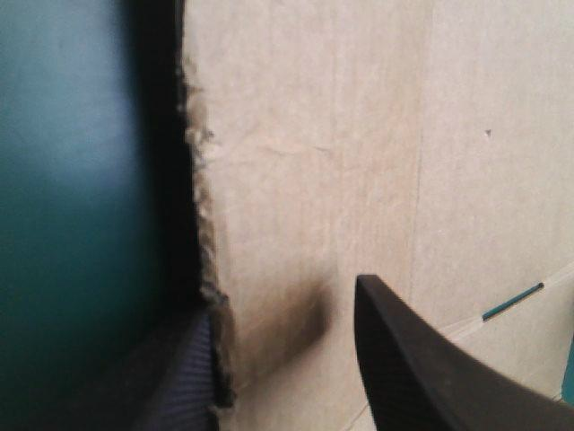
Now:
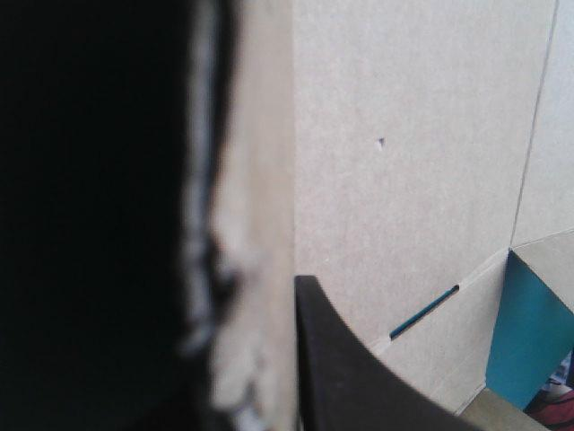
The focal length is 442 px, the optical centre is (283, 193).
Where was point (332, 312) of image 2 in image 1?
on the gripper
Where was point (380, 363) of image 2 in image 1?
on the gripper
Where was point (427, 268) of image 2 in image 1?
[518, 258]
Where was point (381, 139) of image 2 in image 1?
[488, 131]
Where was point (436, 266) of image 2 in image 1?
[526, 258]
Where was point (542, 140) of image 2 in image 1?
out of view
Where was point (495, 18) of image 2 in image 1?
out of view
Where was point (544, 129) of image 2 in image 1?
out of view
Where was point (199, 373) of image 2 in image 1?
on the gripper
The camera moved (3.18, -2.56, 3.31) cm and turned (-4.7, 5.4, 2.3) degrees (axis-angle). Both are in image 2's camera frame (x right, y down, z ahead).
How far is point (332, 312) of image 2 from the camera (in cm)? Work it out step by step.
In image 1: it moves with the camera, so can't triangulate
Depth ≈ 9.5 cm
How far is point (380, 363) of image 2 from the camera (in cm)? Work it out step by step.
In image 1: it moves with the camera, so can't triangulate
Depth ≈ 7.7 cm
